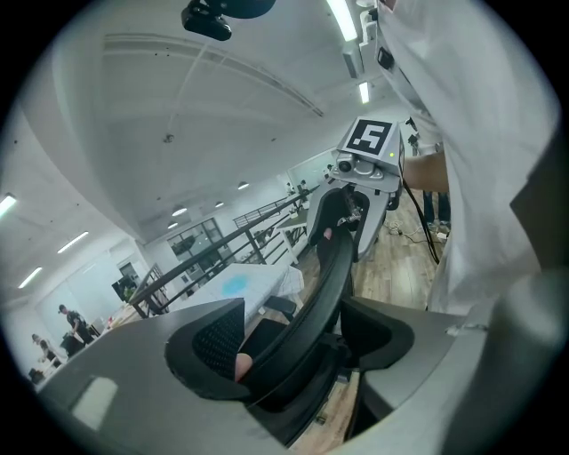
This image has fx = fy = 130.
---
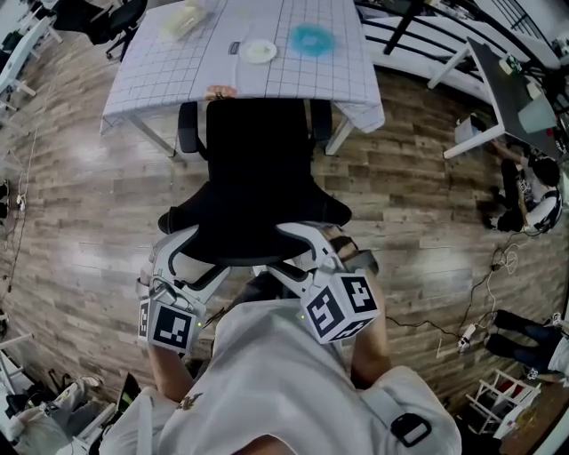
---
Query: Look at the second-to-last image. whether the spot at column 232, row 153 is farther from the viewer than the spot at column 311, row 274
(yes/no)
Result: Yes.
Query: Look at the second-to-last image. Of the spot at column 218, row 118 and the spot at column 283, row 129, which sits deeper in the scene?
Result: The spot at column 283, row 129.
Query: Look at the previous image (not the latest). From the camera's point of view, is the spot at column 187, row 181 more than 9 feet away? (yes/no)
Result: Yes.
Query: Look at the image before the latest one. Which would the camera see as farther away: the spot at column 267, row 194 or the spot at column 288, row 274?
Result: The spot at column 267, row 194.
